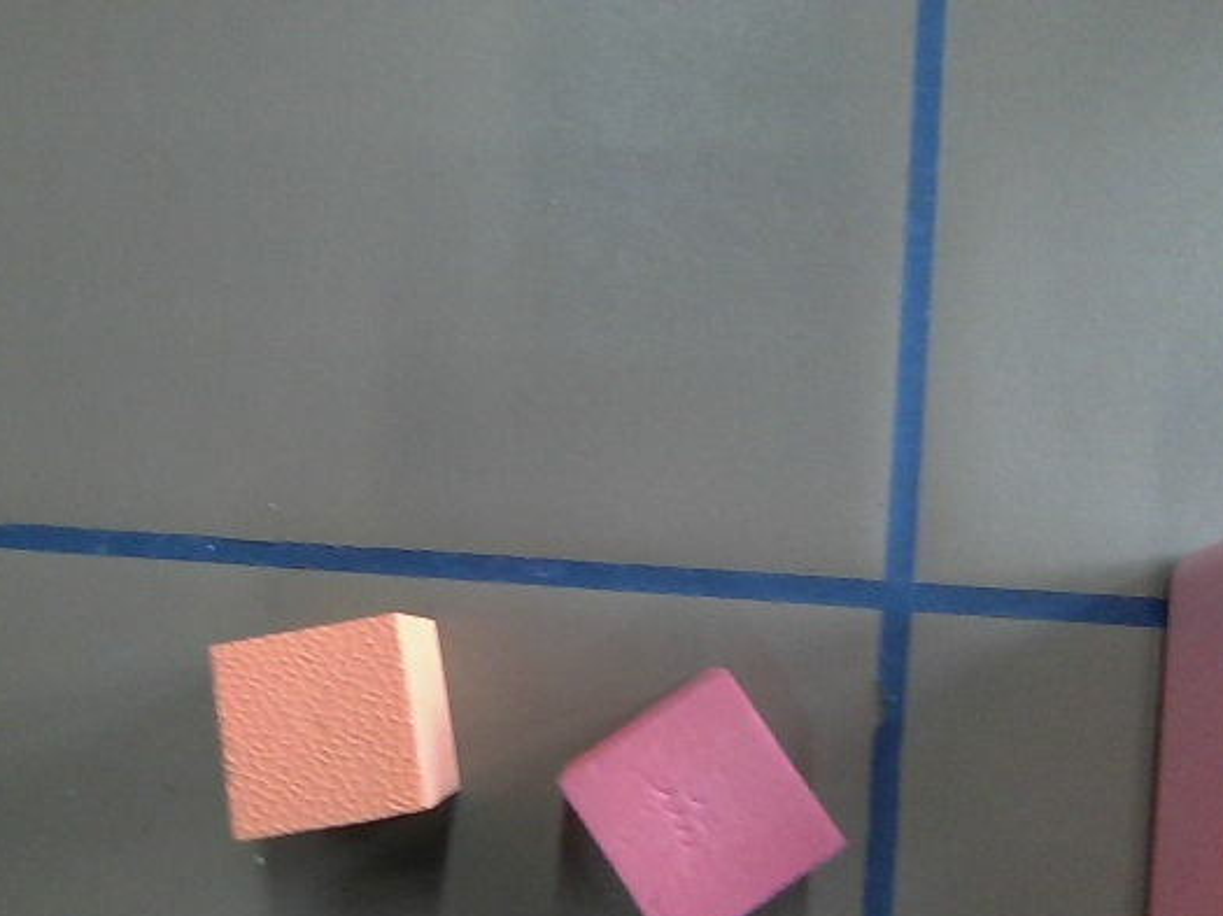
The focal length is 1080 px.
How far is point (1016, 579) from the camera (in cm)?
36.6
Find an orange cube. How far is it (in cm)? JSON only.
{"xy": [336, 733], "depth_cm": 32.5}
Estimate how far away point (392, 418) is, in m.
0.393
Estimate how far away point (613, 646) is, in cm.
37.7
